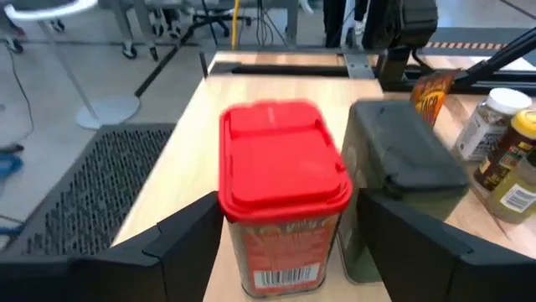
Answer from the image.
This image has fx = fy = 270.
sideways and vertical correction to aim the gripper at the black lid near (x=420, y=166)? Use mm.
Answer: Right by 45 millimetres / up by 17 millimetres
How far above or below the gripper's pointing line is the red-topped tin near (x=286, y=184) in the wrist camera image? Use mm.
Answer: Up by 12 millimetres
In this picture, how far from the camera is the red-topped tin near (x=286, y=184)? Use mm.
Answer: 97 millimetres
What depth would a depth sensor at the camera report for the black lid near (x=420, y=166)? Use mm.
Answer: 99 millimetres
How far do I shift left or right to line up with the red-topped tin near (x=286, y=184)? Use mm.
Answer: Left by 4 millimetres
